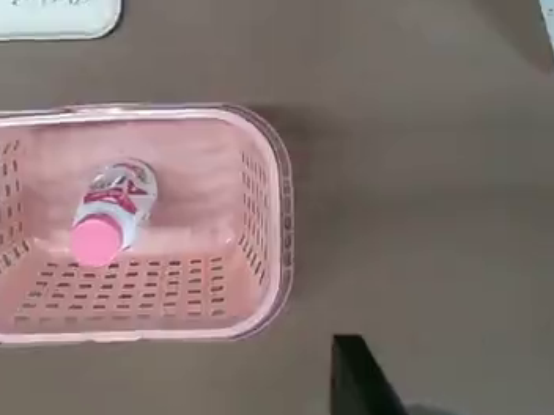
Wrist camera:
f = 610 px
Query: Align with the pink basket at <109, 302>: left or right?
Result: Left
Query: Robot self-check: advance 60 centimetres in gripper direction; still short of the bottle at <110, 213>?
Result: No
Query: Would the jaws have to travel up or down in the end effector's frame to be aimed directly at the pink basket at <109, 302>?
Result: Down
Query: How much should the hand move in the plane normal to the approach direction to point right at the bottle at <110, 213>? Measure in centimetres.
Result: Left: 5.7 centimetres and down: 4.2 centimetres
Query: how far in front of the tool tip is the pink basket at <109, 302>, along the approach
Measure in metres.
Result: 0.401 metres
